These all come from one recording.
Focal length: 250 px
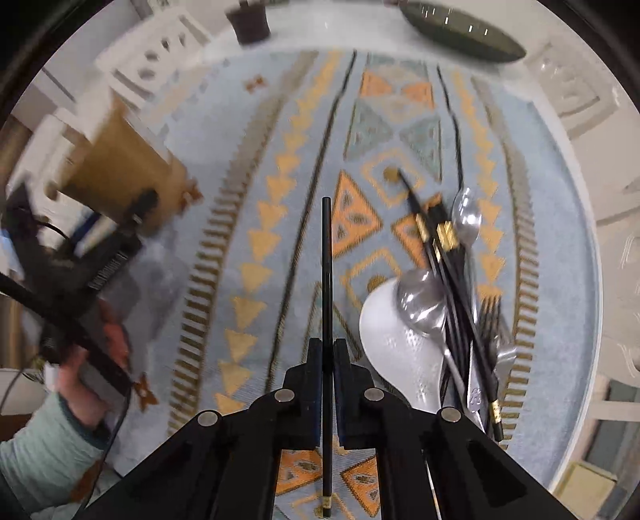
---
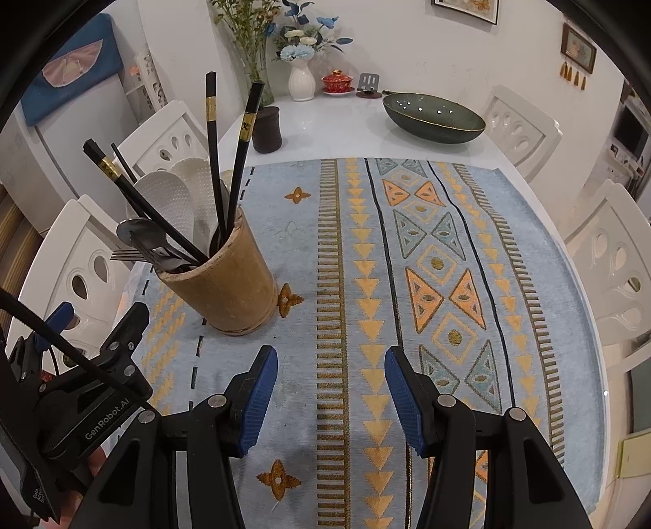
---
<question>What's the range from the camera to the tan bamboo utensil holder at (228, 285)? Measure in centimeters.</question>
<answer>19.8</answer>
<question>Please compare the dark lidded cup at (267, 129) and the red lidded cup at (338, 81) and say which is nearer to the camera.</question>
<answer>dark lidded cup</answer>
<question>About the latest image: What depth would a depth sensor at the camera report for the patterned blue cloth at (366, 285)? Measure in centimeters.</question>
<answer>29.0</answer>
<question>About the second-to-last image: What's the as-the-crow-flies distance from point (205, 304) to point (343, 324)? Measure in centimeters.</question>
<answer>11.6</answer>
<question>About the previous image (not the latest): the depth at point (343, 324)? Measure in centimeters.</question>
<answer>18.2</answer>
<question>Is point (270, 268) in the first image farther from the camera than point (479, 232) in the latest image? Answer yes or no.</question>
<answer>no</answer>
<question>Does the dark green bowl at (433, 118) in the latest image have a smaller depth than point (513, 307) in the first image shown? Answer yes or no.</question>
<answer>no</answer>
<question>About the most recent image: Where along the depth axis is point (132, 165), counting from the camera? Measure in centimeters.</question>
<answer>35.9</answer>
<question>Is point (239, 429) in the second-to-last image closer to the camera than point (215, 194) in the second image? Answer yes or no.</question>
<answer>yes</answer>
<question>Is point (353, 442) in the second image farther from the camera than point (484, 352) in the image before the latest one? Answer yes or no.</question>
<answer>yes</answer>
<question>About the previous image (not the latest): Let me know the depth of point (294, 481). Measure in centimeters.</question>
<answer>15.9</answer>
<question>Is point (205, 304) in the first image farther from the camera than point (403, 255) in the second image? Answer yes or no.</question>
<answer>no</answer>
